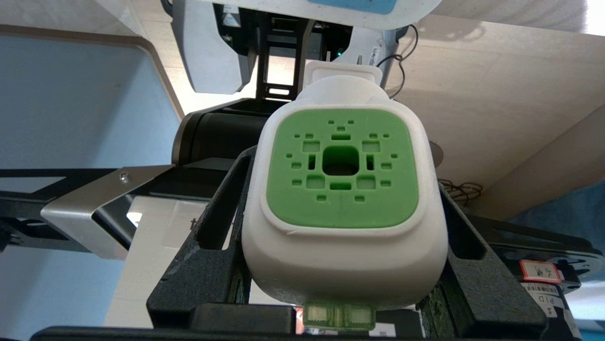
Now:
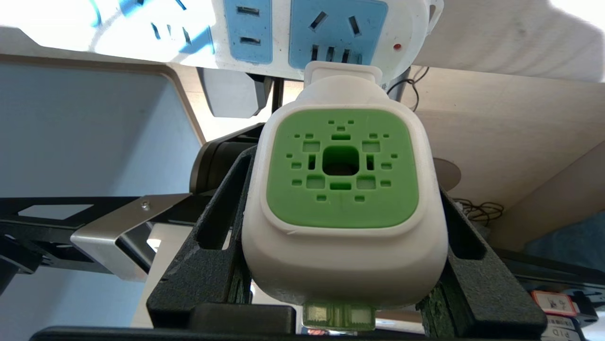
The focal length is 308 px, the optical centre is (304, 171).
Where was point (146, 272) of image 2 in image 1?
[126, 248]
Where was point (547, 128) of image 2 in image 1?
[527, 109]
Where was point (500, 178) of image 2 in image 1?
[481, 159]
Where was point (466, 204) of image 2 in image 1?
[446, 184]
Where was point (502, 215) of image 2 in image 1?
[481, 195]
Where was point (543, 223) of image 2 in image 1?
[519, 202]
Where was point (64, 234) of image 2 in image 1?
[33, 209]
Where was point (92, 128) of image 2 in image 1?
[63, 103]
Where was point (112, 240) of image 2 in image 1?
[88, 215]
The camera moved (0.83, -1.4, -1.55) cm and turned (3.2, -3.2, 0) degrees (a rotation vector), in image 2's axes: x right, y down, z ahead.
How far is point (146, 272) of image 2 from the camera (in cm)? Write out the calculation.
In image 1: (126, 248)
Lens distortion: small
Without the rotation = (126, 248) rotated by (-3.2, 3.2, 0) degrees = (146, 264)
Parallax in y = 264 - 272 = -8 px, too small to triangulate
Depth by eye ≈ 39.7 cm
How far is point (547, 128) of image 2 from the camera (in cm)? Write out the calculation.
In image 1: (527, 109)
Lens distortion: small
Without the rotation = (527, 109) rotated by (-3.2, 3.2, 0) degrees = (552, 124)
Parallax in x = 552 - 547 = 5 px, too small to triangulate
Depth by eye ≈ 127.4 cm
